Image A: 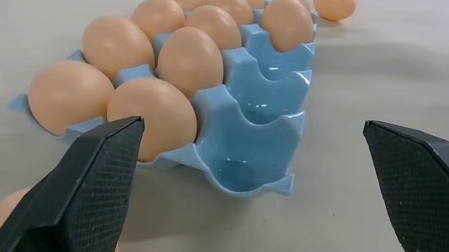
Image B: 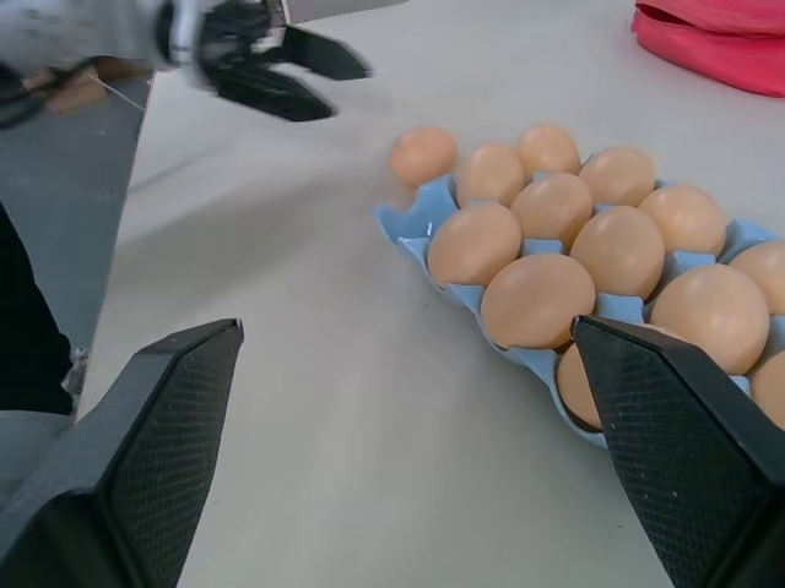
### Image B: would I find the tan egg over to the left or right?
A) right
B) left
A) right

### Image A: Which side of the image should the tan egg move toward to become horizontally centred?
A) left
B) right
B) right

